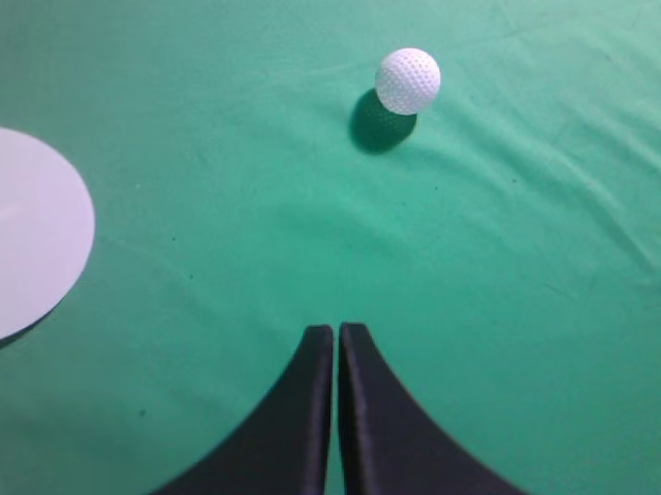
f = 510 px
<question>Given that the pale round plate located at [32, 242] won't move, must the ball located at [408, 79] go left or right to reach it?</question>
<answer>left</answer>
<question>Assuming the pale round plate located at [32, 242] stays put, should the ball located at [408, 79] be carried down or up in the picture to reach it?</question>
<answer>down</answer>
